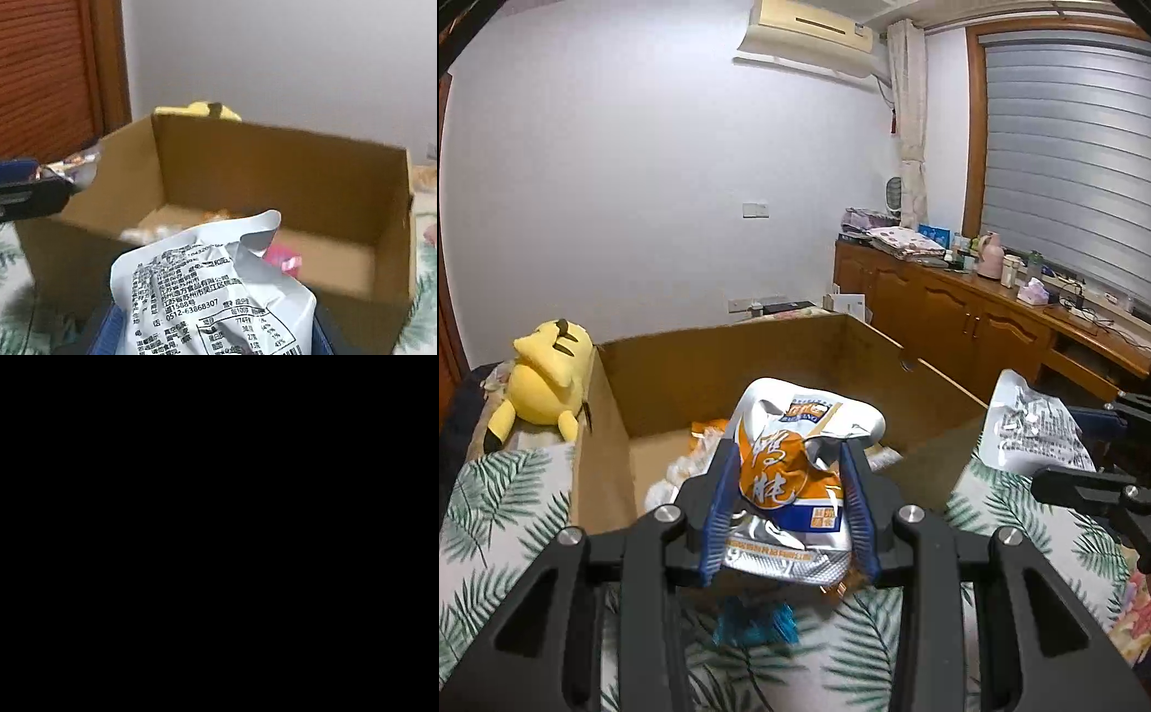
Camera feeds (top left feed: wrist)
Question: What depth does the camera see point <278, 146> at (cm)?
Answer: 42.1 cm.

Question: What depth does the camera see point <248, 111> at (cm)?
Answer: 218.3 cm.

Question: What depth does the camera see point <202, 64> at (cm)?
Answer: 215.7 cm.

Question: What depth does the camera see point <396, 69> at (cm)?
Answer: 176.8 cm.

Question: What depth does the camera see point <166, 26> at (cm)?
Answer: 212.8 cm.

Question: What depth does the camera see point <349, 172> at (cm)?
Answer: 39.7 cm.

